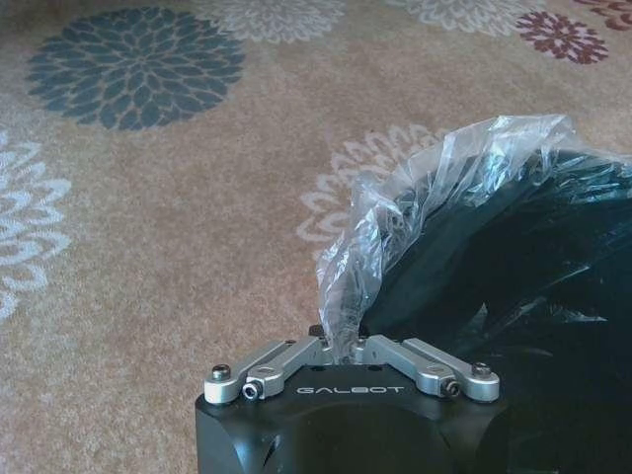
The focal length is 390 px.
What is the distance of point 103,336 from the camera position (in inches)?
17.34

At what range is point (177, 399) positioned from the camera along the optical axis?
412 mm

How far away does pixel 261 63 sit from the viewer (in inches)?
29.05

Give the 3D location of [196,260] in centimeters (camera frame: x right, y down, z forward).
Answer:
(-15.7, 2.3, 50.3)

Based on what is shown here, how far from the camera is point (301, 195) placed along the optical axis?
1.893 ft

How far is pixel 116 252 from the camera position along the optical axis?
499mm

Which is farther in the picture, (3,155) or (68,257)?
(3,155)

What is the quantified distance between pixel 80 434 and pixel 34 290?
185 millimetres

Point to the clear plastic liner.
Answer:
(415,218)

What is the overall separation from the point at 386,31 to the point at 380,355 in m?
0.86

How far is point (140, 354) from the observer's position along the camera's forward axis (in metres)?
0.43

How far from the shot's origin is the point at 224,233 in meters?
0.53

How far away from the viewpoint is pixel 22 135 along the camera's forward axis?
588 mm

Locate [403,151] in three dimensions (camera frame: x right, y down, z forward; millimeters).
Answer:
(142, -151, 647)

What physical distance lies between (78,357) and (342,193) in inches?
15.56

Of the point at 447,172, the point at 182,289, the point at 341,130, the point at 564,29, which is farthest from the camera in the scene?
the point at 564,29

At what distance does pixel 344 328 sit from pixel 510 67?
845mm

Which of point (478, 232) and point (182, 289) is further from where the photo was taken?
point (182, 289)
